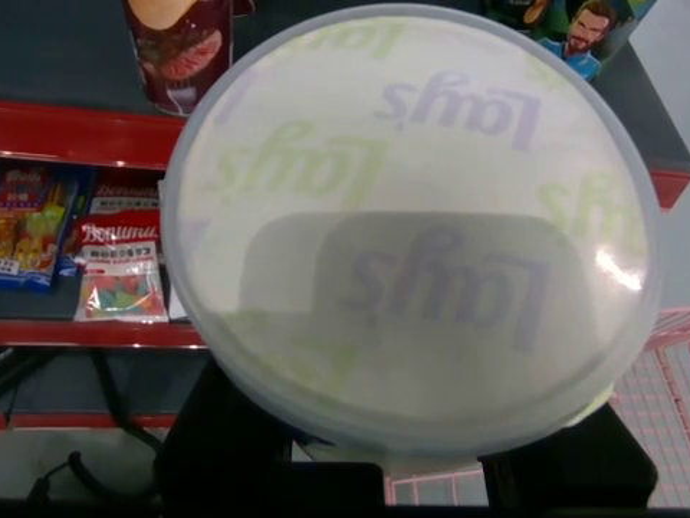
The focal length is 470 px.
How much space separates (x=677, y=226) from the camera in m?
1.741

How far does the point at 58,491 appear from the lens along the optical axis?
964mm

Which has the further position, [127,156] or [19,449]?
[19,449]

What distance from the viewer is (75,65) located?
0.346 m

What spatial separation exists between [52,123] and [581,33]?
37.9cm

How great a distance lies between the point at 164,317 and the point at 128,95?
1.383ft

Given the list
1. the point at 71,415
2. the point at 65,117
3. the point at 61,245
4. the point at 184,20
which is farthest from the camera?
the point at 71,415

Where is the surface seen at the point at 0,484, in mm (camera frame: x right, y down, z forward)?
(-708, 462, 947)

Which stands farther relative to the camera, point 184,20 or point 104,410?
point 104,410

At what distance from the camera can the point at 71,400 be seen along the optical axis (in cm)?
97.8

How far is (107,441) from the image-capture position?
0.999 metres

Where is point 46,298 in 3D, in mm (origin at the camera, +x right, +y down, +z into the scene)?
(-431, 58, 668)

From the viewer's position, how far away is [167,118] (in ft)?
1.095

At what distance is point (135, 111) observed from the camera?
0.332 metres

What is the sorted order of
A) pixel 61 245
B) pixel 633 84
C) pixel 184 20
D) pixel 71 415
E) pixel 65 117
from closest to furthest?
pixel 184 20, pixel 65 117, pixel 633 84, pixel 61 245, pixel 71 415

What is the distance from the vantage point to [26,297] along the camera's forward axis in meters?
0.664

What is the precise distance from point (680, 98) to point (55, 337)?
2525 millimetres

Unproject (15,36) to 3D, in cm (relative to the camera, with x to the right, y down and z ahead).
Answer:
(-25.0, -16.8, 35.1)

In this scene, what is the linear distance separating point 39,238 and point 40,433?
540 millimetres

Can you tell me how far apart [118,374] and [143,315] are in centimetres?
42.7

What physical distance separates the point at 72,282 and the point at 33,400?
0.459 m

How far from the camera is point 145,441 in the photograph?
3.263 feet

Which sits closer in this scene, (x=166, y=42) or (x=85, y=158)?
(x=166, y=42)
